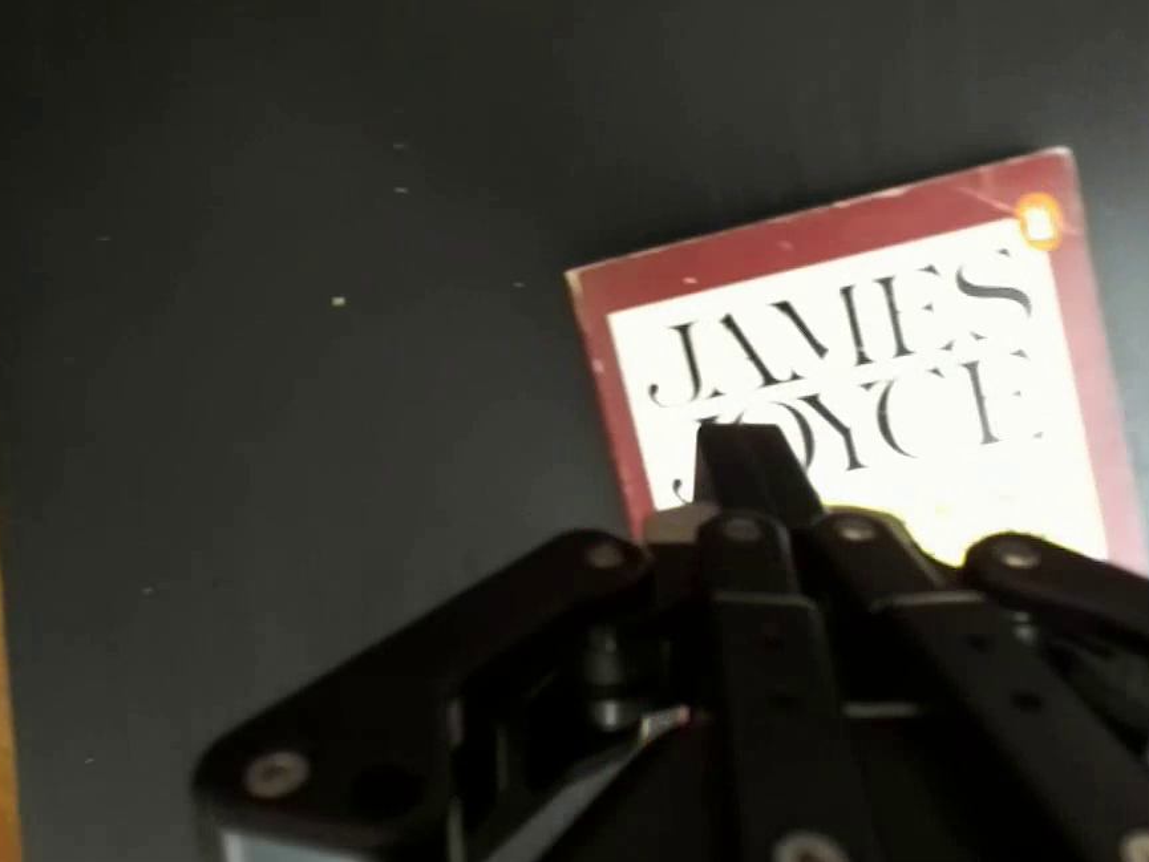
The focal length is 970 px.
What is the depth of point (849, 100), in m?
0.215
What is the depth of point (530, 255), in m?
0.233
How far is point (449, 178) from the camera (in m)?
0.233
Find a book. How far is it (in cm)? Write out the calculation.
Pixel: (874, 320)
Edge pixels: (614, 459), (1107, 357)
Span in pixels = sqrt((1107 - 614)**2 + (459 - 357)**2) = 503 px
Real span ~ 11.0 cm
Distance = focal length * real span / span in pixels = 970 * 11.0 / 503 = 21.2 cm
